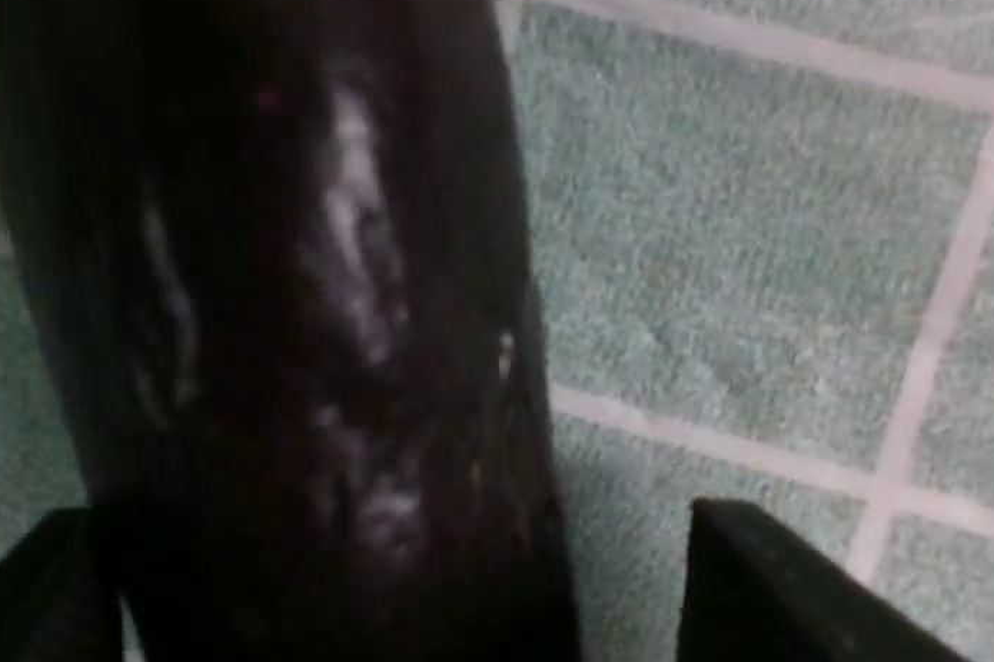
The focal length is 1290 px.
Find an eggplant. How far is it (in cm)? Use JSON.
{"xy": [253, 122], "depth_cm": 9.4}
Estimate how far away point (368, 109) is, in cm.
9.6
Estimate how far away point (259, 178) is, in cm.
9.4
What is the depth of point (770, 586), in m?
0.096
